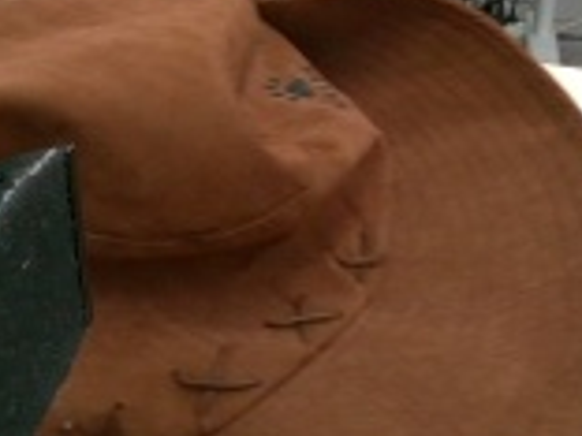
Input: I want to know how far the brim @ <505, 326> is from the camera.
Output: Approximately 25.1 cm.
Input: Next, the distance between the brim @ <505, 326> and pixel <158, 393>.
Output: Approximately 10.7 cm.
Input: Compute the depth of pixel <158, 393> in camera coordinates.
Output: Approximately 21.6 cm.
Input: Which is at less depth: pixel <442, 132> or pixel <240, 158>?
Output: Pixel <240, 158>.
